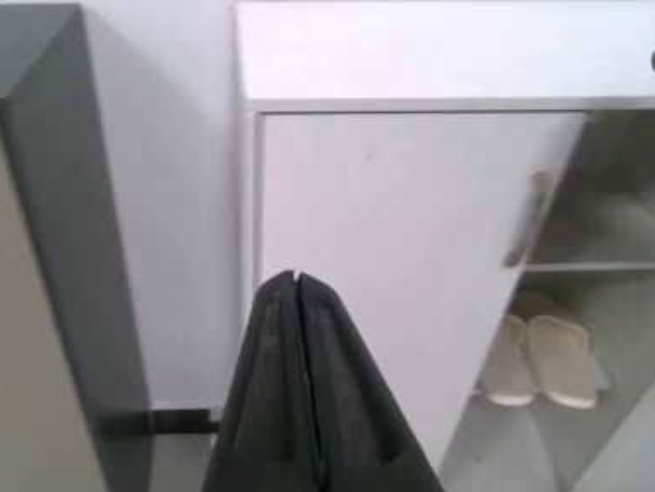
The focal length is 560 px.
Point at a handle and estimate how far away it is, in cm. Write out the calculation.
Location: (539, 182)
Edge pixels: (514, 266), (546, 174)
Span in pixels = √((546 - 514)² + (266 - 174)²) = 97 px
True span ≈ 8.8 cm
Depth = focal length · true span / span in pixels = 560 · 8.8 / 97 = 50.8 cm
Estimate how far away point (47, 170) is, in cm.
50.6
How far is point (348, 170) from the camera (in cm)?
44.9
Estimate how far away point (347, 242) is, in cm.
49.5
